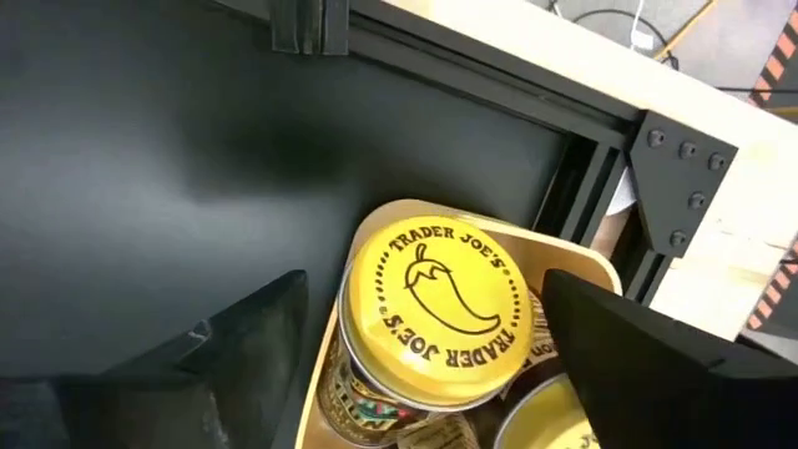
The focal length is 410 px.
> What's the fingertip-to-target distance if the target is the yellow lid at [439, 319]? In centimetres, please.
1.7 centimetres
